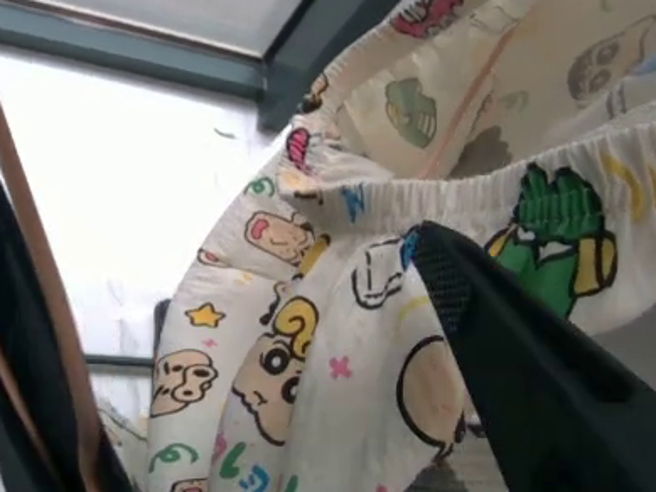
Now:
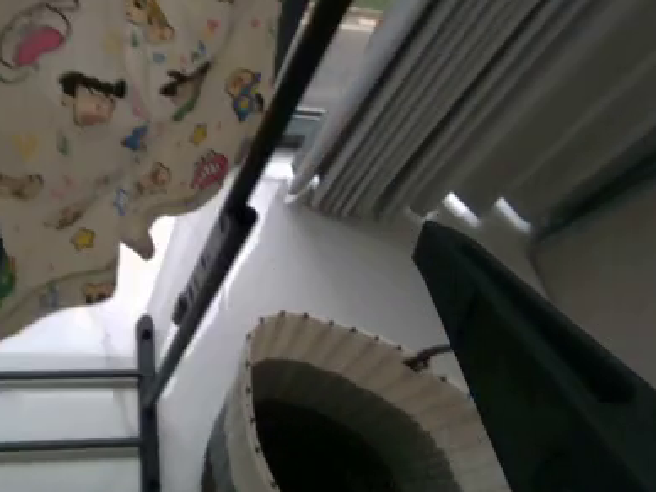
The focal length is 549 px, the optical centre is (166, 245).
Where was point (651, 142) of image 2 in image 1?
out of view
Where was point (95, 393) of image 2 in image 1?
[109, 377]
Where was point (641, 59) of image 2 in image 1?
out of view
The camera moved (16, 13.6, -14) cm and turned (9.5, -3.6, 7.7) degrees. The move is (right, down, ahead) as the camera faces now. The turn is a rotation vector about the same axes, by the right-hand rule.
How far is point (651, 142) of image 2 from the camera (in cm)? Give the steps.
In image 1: out of view, so can't triangulate
Depth ≈ 133.7 cm
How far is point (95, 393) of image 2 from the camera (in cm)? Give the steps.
In image 1: (109, 377)
Lens distortion: small
Corrected for the turn = (109, 377) rotated by (-9.5, 3.6, -7.7) degrees = (167, 482)
Parallax in y = 482 − 393 = 89 px
Pixels from centre = 482 − 245 = 237 px
Depth = (focal length × move down − pixels from centre × move ahead) / parallax = (549 × 13.6 − 237 × (-14)) / 89 = (7466.4 − (-3318)) / 89 = 10784.4 / 89 = 121.2 cm
